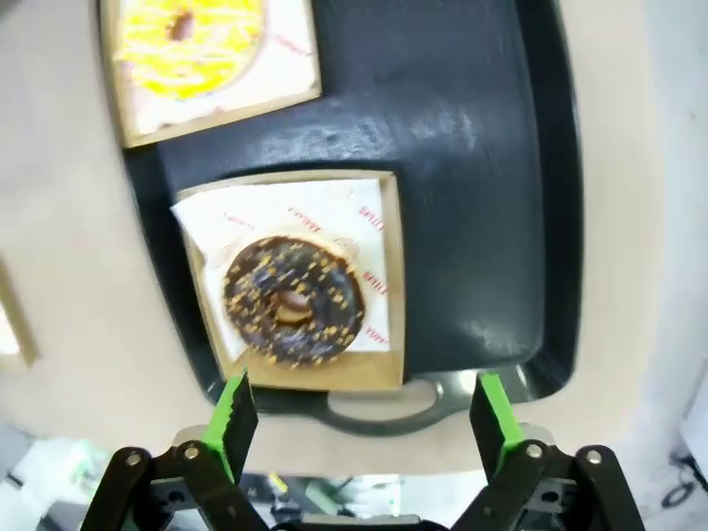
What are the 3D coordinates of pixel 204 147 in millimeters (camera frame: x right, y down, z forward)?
(-104, -84, 246)

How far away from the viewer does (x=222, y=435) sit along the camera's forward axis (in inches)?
4.00

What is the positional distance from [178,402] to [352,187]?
27.8cm

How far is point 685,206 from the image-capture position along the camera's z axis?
982 mm

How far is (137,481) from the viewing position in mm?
78

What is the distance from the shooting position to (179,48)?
0.187 m

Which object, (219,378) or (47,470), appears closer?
(219,378)

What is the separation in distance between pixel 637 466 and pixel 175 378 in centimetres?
207.1

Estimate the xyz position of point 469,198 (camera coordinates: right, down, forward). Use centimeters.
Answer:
(6.8, -4.7, 24.1)

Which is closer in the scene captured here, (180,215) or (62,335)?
(180,215)

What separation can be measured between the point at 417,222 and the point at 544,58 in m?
0.130

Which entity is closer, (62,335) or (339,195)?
(339,195)

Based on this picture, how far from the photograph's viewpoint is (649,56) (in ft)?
0.622

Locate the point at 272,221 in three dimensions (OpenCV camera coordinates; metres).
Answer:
(-0.050, -0.030, 0.228)

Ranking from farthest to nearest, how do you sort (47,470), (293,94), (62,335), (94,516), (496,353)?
1. (47,470)
2. (62,335)
3. (496,353)
4. (293,94)
5. (94,516)

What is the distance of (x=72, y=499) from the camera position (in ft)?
2.016

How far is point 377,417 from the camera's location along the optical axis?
29.0cm

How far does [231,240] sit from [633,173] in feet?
0.878

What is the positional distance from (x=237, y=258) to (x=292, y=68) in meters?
0.118

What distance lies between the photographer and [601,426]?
0.997 ft

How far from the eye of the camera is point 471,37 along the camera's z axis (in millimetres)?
202

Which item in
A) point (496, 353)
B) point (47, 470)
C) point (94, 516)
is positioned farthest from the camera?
point (47, 470)

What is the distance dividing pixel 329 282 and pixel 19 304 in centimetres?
38.6
